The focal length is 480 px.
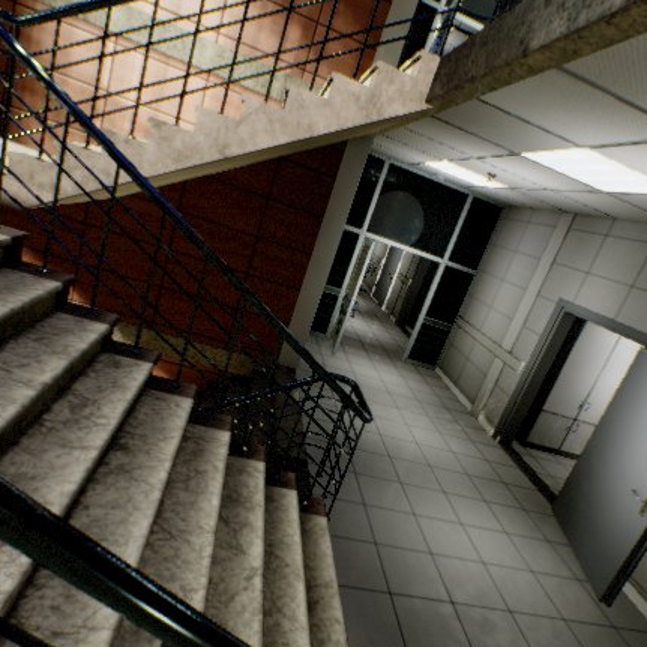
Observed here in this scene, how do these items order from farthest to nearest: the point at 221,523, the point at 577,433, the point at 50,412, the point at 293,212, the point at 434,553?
1. the point at 577,433
2. the point at 293,212
3. the point at 434,553
4. the point at 221,523
5. the point at 50,412

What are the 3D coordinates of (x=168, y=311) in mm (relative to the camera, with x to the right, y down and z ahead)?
(-2035, -124, 6556)

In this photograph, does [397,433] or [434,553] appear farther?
[397,433]

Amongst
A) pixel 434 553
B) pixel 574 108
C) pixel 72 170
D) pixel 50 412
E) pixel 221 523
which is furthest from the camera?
pixel 434 553

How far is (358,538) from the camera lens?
3.69 meters

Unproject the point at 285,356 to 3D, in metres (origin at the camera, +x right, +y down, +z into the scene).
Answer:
(-0.51, 0.50, 6.86)

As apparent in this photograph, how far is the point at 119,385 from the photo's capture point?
106 inches

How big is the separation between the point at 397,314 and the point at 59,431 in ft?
36.0

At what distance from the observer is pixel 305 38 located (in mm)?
5859

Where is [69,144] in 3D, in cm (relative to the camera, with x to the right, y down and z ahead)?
(-170, -118, 347)

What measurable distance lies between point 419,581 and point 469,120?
3630 mm

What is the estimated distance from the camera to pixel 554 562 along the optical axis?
165 inches

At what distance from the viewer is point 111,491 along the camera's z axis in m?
2.12

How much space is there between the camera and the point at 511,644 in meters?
3.07

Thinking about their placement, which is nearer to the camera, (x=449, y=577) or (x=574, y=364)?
(x=449, y=577)

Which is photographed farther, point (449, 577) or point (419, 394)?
point (419, 394)

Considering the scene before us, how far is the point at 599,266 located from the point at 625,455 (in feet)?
8.39

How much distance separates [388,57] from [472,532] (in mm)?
5387

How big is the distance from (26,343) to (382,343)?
8124mm

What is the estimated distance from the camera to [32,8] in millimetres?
5555

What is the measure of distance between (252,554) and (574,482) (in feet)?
12.9

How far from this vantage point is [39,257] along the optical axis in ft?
20.4

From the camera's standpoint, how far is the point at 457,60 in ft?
10.3
